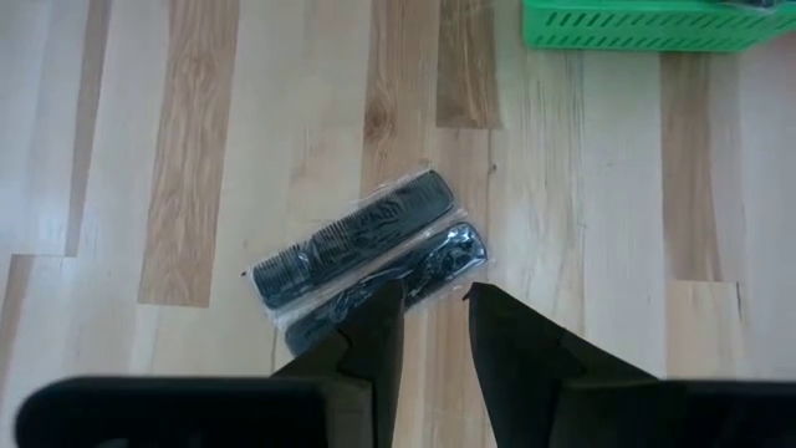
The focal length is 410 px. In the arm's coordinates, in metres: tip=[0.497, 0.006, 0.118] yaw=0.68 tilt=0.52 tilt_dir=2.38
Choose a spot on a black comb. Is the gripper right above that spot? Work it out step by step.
Black comb: at (377, 228)
Where the gripper would land: (433, 291)
Error right in the picture ≈ -0.033 m
Error up in the picture ≈ 0.037 m
Picture right, in the arm's axes = (cos(yaw), sin(yaw)) = (cos(0.68), sin(0.68)) = (0.778, 0.629)
Picture up, in the arm's axes = (-sin(yaw), cos(yaw)) = (-0.629, 0.778)
Move = error right * picture right + error up * picture up = -0.033 * (0.778, 0.629) + 0.037 * (-0.629, 0.778) = (-0.049, 0.008) m
New position = tip + move = (0.497, 0.006) + (-0.049, 0.008) = (0.448, 0.014) m
Distance to move = sqrt((-0.049)^2 + 0.008^2) = 0.050 m
Lined up (within 0.02 m)? 0.050 >= 0.02, so no
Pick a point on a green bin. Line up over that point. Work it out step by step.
Green bin: at (637, 25)
Where the gripper would land: (433, 291)
Error right in the picture ≈ 0.105 m
Error up in the picture ≈ 0.136 m
Picture right, in the arm's axes = (cos(yaw), sin(yaw)) = (cos(0.68), sin(0.68)) = (0.778, 0.629)
Picture up, in the arm's axes = (-sin(yaw), cos(yaw)) = (-0.629, 0.778)
Move = error right * picture right + error up * picture up = 0.105 * (0.778, 0.629) + 0.136 * (-0.629, 0.778) = (-0.004, 0.172) m
New position = tip + move = (0.497, 0.006) + (-0.004, 0.172) = (0.493, 0.178) m
Distance to move = sqrt((-0.004)^2 + 0.172^2) = 0.172 m
Lined up to begin with (within 0.02 m)? 0.172 >= 0.02, so no
